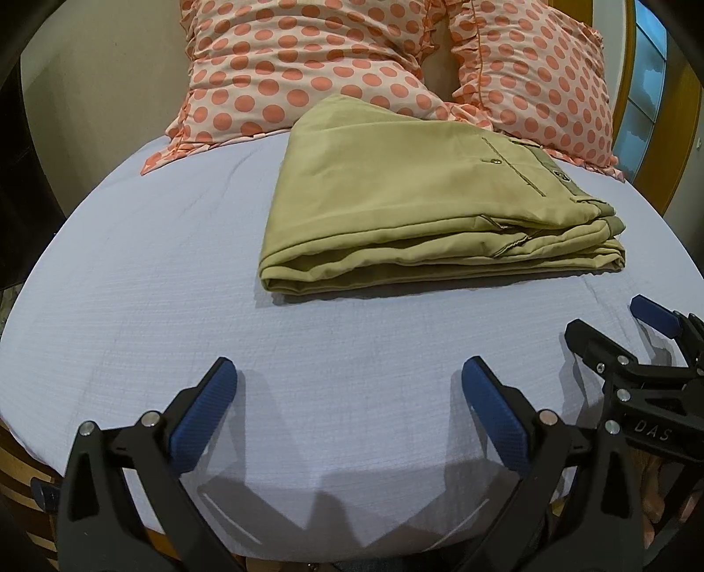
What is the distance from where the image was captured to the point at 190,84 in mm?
279

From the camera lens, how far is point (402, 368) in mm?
117

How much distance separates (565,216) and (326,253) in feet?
0.586

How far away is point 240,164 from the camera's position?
253 mm

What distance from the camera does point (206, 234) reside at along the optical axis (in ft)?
0.582

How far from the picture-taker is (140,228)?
189 mm

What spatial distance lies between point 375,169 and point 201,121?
0.963 feet

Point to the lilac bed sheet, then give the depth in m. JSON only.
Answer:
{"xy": [154, 286], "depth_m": 0.146}

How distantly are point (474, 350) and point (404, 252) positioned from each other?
0.060m

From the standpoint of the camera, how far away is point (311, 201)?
0.479 feet

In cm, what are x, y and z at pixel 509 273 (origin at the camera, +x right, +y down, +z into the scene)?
(10.0, -0.8, 14.8)

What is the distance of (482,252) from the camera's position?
0.431 feet

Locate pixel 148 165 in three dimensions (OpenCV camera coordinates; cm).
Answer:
(-30.0, -18.0, 28.7)

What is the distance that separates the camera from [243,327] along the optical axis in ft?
0.425

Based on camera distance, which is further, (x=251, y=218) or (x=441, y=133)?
(x=441, y=133)

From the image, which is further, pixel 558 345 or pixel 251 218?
pixel 251 218

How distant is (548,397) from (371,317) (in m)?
0.105

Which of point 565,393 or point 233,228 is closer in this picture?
point 565,393
